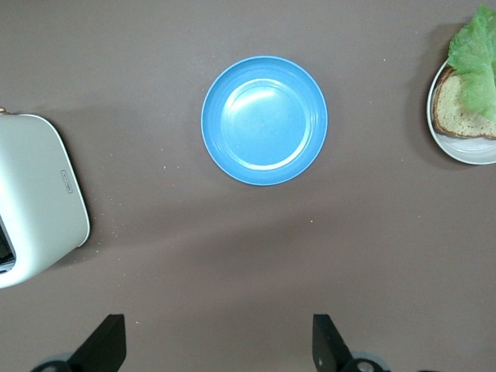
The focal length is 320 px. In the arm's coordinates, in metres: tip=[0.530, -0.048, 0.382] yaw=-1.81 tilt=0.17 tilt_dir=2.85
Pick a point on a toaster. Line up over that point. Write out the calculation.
Toaster: at (33, 220)
Where the gripper would land: (235, 179)
Error right in the image ≈ -0.258 m
Error up in the image ≈ -0.023 m
Image right, in the arm's axes = (cos(yaw), sin(yaw)) = (cos(-1.81), sin(-1.81)) = (-0.237, -0.972)
Image up, in the arm's axes = (-sin(yaw), cos(yaw)) = (0.972, -0.237)
Move = error right × image right + error up × image up = -0.258 × (-0.237, -0.972) + (-0.023) × (0.972, -0.237) = (0.039, 0.256) m
New position = tip + move = (0.530, -0.048) + (0.039, 0.256) = (0.569, 0.208) m
Length of the move = √(0.039² + 0.256²) = 0.259 m
Lined up already (within 0.02 m)? 0.259 ≥ 0.02, so no
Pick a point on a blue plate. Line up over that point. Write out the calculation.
Blue plate: at (264, 112)
Where the gripper would land: (235, 179)
Error right in the image ≈ 0.048 m
Error up in the image ≈ 0.105 m
Image right, in the arm's axes = (cos(yaw), sin(yaw)) = (cos(-1.81), sin(-1.81)) = (-0.237, -0.972)
Image up, in the arm's axes = (-sin(yaw), cos(yaw)) = (0.972, -0.237)
Move = error right × image right + error up × image up = 0.048 × (-0.237, -0.972) + 0.105 × (0.972, -0.237) = (0.091, -0.072) m
New position = tip + move = (0.530, -0.048) + (0.091, -0.072) = (0.621, -0.120) m
Length of the move = √(0.091² + (-0.072)²) = 0.116 m
Lined up already (within 0.02 m)? 0.116 ≥ 0.02, so no
